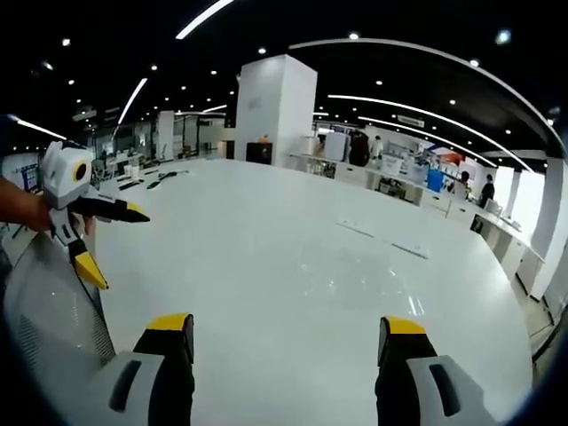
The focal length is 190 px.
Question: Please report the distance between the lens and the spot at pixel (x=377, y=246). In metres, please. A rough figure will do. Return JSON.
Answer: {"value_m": 0.45}

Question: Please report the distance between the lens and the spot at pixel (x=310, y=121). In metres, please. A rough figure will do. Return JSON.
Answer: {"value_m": 2.91}

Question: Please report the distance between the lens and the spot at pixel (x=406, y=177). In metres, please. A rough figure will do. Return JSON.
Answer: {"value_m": 2.06}

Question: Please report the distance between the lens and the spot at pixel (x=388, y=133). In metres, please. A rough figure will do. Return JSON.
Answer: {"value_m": 5.28}

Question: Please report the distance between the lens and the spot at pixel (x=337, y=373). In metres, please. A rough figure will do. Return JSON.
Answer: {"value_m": 0.17}

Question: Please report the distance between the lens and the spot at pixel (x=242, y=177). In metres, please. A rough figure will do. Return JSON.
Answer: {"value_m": 0.97}

